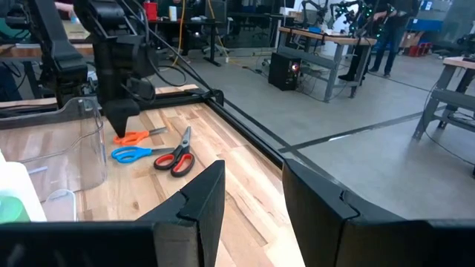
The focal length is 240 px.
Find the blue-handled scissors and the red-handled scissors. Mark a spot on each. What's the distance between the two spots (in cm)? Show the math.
Blue-handled scissors: pixel (126, 154), depth ≈ 49.3 cm
Red-handled scissors: pixel (177, 159), depth ≈ 48.3 cm
Gap across the image ≈ 10.6 cm
Depth gap = 49.3 − 48.3 = 1.0 cm
Distance = √(gap across the image² + depth gap²) = √(10.6² + 1.0²) = 10.6 cm
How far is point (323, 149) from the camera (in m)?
2.260
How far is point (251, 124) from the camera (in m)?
2.626
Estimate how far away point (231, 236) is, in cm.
34.6
